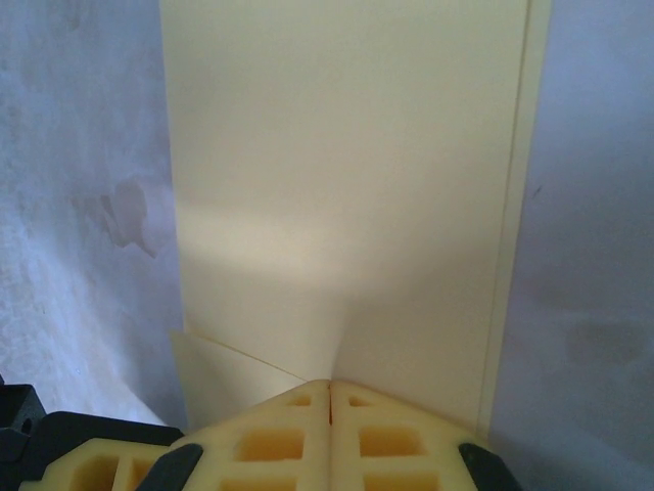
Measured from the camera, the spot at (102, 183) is 16.2 centimetres away.
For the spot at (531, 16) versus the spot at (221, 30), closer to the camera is the spot at (531, 16).
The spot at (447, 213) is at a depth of 6.8 centimetres.
